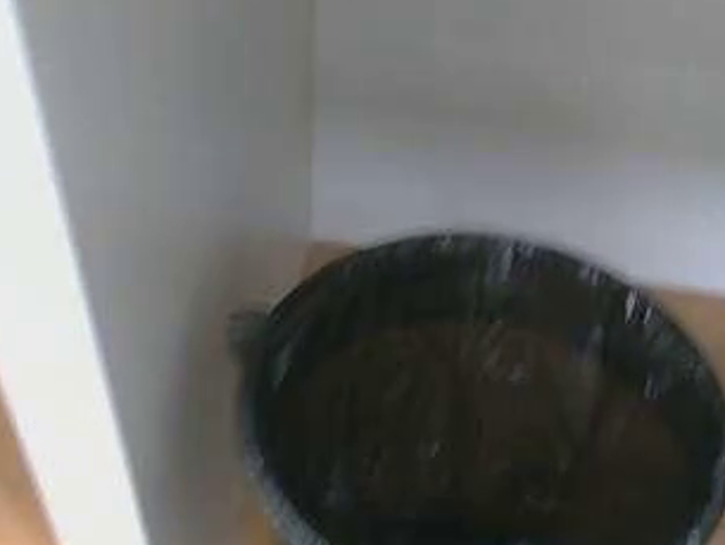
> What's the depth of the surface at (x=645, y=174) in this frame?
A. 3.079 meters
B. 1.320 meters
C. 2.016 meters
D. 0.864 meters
D
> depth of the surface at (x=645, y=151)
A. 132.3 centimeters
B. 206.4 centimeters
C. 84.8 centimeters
C
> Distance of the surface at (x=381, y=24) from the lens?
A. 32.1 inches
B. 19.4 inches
A
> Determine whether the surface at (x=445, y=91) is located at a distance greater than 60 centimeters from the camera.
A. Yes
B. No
A
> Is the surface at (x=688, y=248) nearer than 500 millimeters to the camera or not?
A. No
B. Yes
A
